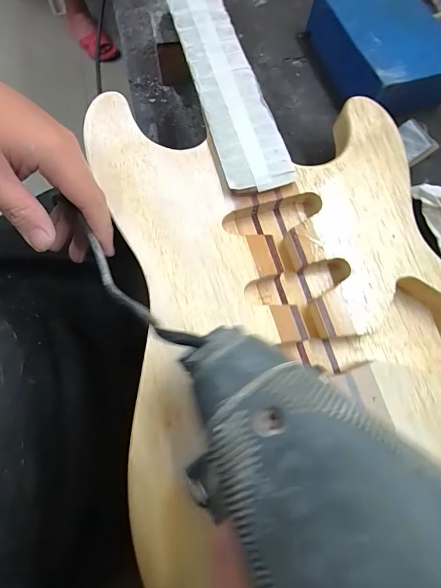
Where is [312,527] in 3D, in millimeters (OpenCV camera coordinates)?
(25, 63, 104)

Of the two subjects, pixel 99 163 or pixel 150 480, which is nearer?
pixel 150 480

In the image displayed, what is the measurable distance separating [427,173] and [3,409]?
0.428m

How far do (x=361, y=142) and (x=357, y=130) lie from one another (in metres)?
0.014

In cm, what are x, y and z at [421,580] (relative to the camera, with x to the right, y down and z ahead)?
(5.2, 7.3, 10.0)

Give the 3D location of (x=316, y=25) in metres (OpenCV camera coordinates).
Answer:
(0.111, -0.312, 0.375)

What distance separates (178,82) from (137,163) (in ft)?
0.515

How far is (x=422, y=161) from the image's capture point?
365mm

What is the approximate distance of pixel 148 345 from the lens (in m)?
0.260

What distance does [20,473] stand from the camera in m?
0.220

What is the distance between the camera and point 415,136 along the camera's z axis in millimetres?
356

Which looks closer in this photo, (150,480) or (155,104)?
(150,480)

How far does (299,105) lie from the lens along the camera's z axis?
38.5 centimetres

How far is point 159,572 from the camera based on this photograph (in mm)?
239

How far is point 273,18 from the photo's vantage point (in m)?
0.418

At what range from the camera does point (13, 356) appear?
240 millimetres

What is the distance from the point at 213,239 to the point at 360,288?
12.1 centimetres

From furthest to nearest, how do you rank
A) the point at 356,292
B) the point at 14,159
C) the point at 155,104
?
the point at 155,104 → the point at 356,292 → the point at 14,159

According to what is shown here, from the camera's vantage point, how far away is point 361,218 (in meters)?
0.288

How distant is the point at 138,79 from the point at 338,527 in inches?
17.60

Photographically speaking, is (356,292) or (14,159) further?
(356,292)

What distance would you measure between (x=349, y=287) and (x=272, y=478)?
0.640 feet

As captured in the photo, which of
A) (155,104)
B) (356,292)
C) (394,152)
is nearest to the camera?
(356,292)
